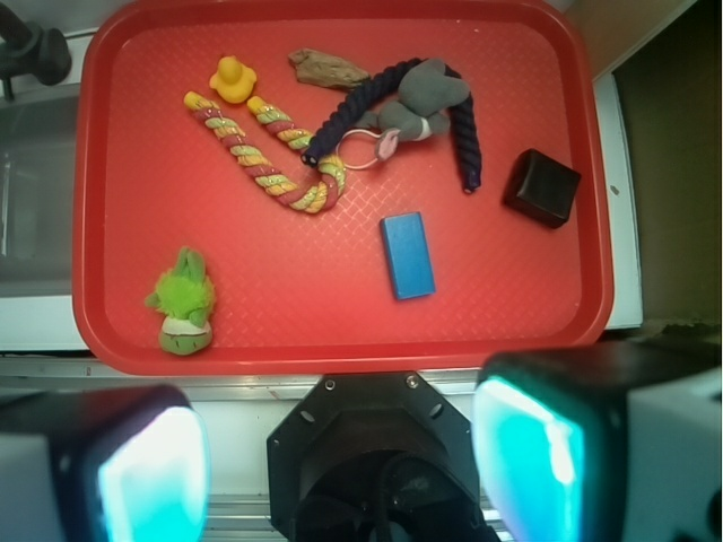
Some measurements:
What is the depth value of the brown scrap at column 327, row 68? Measure in cm. Digits only. -> 28.5
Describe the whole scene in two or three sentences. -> A tray holds a mix of small items, including a rubber duck, two plush toys, two twisted rope-like pieces, a piece of wood and a couple of blocks. The ends of a gripper, glowing with bluish light, reach in from the bottom of the view. Part of a sink with a dark tap is visible on the left.
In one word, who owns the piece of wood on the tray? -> Unknown
depth from camera for the blue block at column 408, row 255
Measure in cm. Digits only. -> 28.0
What's the z-distance of the green plush turtle at column 184, row 303 from the camera? Measure in cm. Digits only. -> 26.5
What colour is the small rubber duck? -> The duck is yellow.
